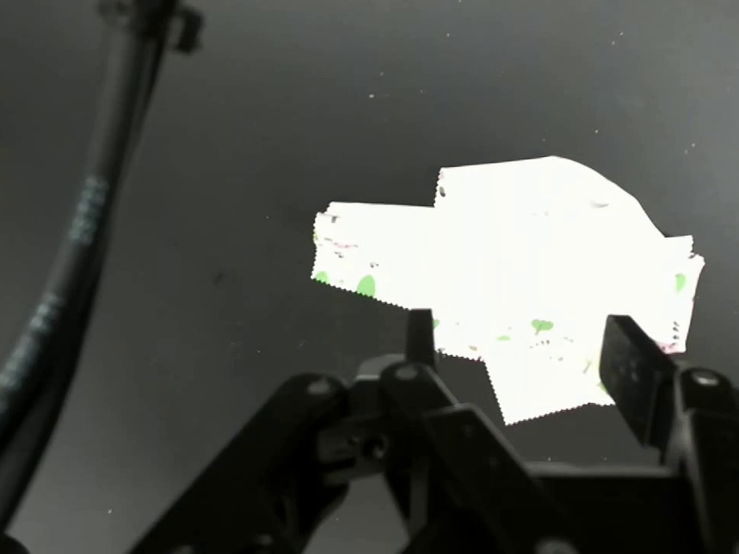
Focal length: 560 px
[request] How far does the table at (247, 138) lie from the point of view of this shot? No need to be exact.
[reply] 0.35 metres
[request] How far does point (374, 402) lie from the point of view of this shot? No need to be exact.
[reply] 0.12 metres
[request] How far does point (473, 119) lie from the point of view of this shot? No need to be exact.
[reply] 0.32 metres
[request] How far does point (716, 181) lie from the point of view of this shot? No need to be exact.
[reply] 0.30 metres
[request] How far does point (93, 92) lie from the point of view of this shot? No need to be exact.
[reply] 0.37 metres
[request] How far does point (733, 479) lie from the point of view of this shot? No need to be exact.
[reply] 0.08 metres
